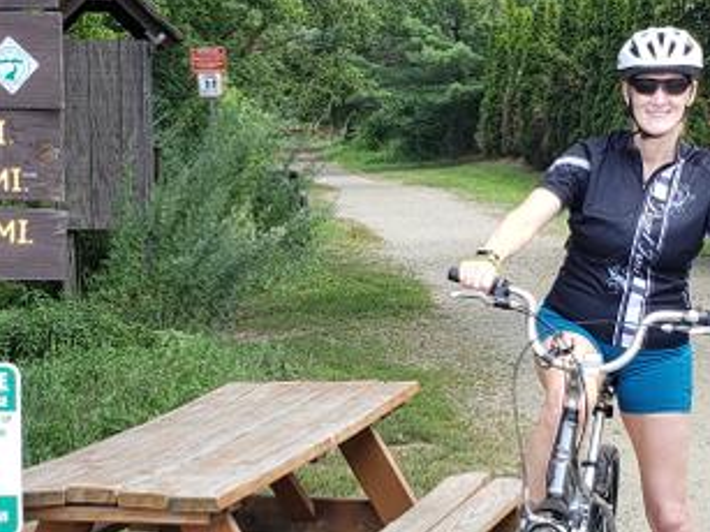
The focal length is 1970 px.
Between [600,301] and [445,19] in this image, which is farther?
[445,19]

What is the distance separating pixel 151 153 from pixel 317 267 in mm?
4718

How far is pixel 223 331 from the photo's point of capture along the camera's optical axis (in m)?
12.9

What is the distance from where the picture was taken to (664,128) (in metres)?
5.04

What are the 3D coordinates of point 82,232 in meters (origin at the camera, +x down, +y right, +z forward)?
(-0.24, -1.95, 14.08)

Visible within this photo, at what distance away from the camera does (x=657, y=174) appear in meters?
5.10

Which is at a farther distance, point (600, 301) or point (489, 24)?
point (489, 24)

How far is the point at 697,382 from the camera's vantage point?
12452mm

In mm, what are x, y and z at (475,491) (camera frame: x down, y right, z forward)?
(778, 415, 6778)

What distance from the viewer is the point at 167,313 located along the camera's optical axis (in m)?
12.3

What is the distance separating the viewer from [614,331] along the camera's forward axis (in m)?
5.07

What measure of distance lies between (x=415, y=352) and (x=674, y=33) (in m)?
8.81

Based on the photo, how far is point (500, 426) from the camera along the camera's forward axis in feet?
34.7

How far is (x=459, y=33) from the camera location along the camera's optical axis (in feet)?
171

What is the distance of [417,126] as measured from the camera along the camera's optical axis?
52838 mm

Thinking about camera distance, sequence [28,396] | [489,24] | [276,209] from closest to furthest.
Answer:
1. [28,396]
2. [276,209]
3. [489,24]

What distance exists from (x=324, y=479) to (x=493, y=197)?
25.2 metres

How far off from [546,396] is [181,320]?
7526 mm

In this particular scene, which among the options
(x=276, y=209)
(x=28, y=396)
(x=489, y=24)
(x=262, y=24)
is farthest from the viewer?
(x=489, y=24)

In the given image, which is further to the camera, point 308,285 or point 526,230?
point 308,285

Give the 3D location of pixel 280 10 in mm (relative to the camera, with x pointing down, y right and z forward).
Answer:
(-3208, -930, 24847)

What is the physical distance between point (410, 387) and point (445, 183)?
32.4 m

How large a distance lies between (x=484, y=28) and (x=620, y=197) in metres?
45.9
